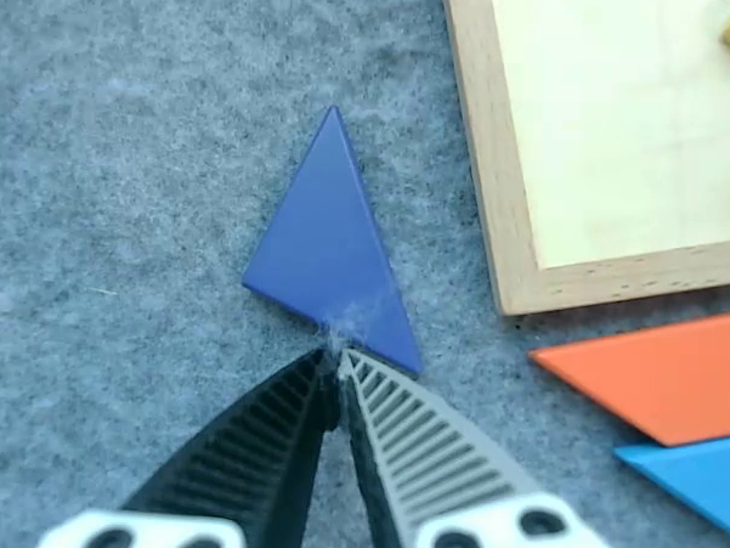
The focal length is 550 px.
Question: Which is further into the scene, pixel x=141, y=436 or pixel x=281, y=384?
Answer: pixel x=141, y=436

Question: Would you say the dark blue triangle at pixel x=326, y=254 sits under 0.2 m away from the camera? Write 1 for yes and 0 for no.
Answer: 1

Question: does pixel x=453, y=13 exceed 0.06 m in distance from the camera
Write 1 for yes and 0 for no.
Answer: 1

